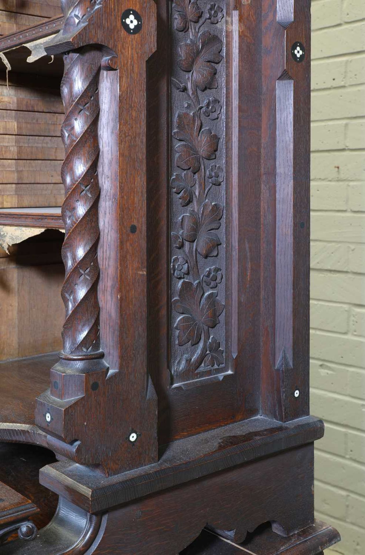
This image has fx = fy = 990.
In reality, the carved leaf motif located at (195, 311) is 0.11 m wide.
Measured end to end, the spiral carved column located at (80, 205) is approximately 0.48 m.
